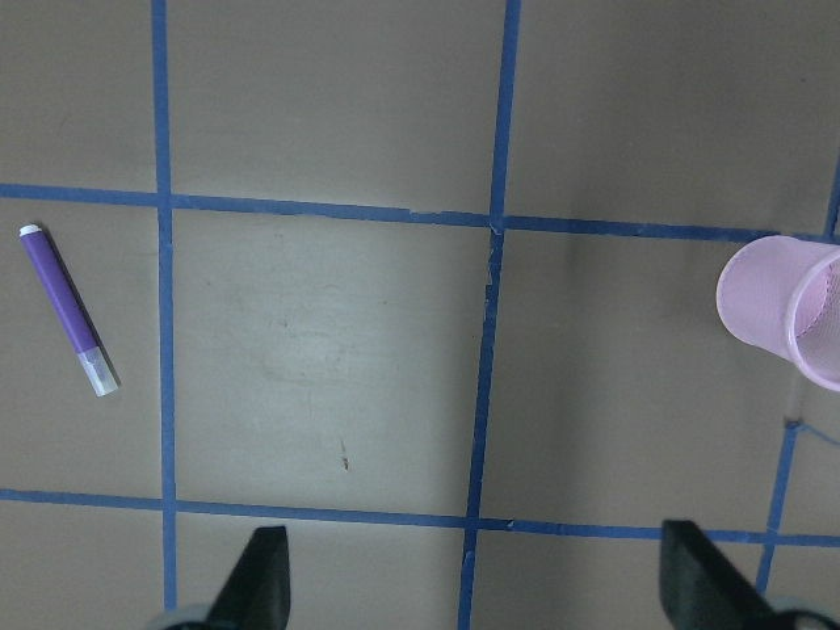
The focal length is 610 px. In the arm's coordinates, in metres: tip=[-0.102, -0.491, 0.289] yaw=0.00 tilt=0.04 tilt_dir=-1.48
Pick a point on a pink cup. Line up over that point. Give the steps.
Pink cup: pixel (788, 309)
Where the gripper would land: (441, 331)
Offset right in the picture ~ 0.200 m
Offset up in the picture ~ 0.027 m
Picture right, in the arm's axes = (cos(yaw), sin(yaw)) = (cos(0.00), sin(0.00)) = (1.000, 0.000)
Picture up, in the arm's axes = (-sin(yaw), cos(yaw)) = (0.000, 1.000)
Move = offset right * picture right + offset up * picture up = 0.200 * (1.000, 0.000) + 0.027 * (0.000, 1.000) = (0.200, 0.027) m
Goal = tip + move = (-0.102, -0.491) + (0.200, 0.027) = (0.098, -0.464) m
Length of the move = sqrt(0.200**2 + 0.027**2) = 0.202 m
Already lined up (within 0.02 m)? 0.202 >= 0.02, so no
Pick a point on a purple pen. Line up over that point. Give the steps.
Purple pen: pixel (67, 310)
Where the gripper would land: (441, 331)
Offset right in the picture ~ -0.272 m
Offset up in the picture ~ 0.023 m
Picture right, in the arm's axes = (cos(yaw), sin(yaw)) = (cos(0.00), sin(0.00)) = (1.000, 0.000)
Picture up, in the arm's axes = (-sin(yaw), cos(yaw)) = (0.000, 1.000)
Move = offset right * picture right + offset up * picture up = -0.272 * (1.000, 0.000) + 0.023 * (0.000, 1.000) = (-0.272, 0.023) m
Goal = tip + move = (-0.102, -0.491) + (-0.272, 0.023) = (-0.374, -0.468) m
Length of the move = sqrt((-0.272)**2 + 0.023**2) = 0.273 m
Already lined up (within 0.02 m)? 0.273 >= 0.02, so no
